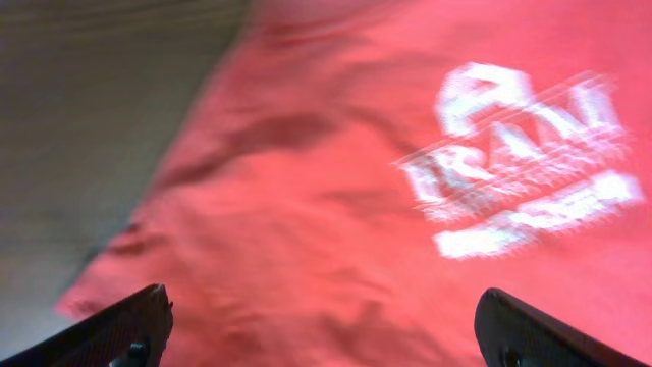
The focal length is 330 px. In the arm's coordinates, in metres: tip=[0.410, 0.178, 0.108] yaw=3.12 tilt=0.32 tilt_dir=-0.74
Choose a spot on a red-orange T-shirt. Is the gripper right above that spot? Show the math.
Red-orange T-shirt: pixel (405, 168)
Where the gripper would land: (369, 200)
Error right in the image ≈ 0.021 m
Error up in the image ≈ 0.021 m
Image right, in the arm's axes = (cos(yaw), sin(yaw)) = (cos(3.12), sin(3.12)) = (-1.000, 0.022)
Image up, in the arm's axes = (-sin(yaw), cos(yaw)) = (-0.022, -1.000)
Move = error right × image right + error up × image up = 0.021 × (-1.000, 0.022) + 0.021 × (-0.022, -1.000) = (-0.021, -0.021) m
Goal = tip + move = (0.410, 0.178) + (-0.021, -0.021) = (0.389, 0.157) m
Distance to move = √((-0.021)² + (-0.021)²) = 0.030 m
Lined up (within 0.02 m)? 0.030 ≥ 0.02, so no
